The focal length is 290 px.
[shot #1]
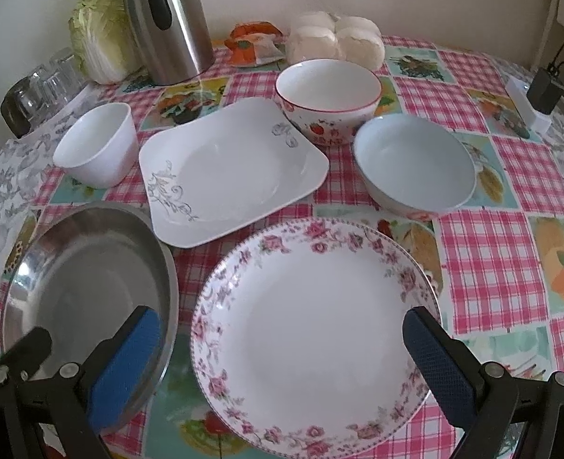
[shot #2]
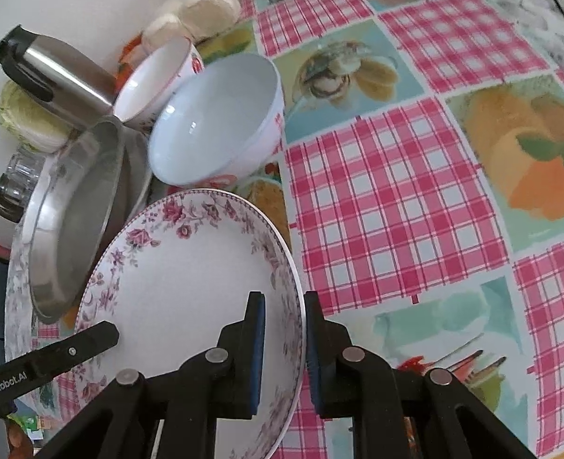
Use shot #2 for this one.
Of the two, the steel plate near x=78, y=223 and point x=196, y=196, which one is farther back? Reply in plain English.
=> In terms of distance to the camera, between the steel plate near x=78, y=223 and point x=196, y=196 the larger belongs to the steel plate near x=78, y=223.
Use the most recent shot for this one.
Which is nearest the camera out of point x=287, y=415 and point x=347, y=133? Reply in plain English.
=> Between point x=287, y=415 and point x=347, y=133, the one that comes first in depth is point x=287, y=415.
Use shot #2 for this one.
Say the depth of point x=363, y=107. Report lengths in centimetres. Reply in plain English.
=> The distance from the camera to point x=363, y=107 comes out to 19.1 centimeters.
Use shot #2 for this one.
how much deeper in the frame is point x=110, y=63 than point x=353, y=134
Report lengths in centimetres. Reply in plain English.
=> The depth offset of point x=110, y=63 relative to point x=353, y=134 is 30.0 centimeters.
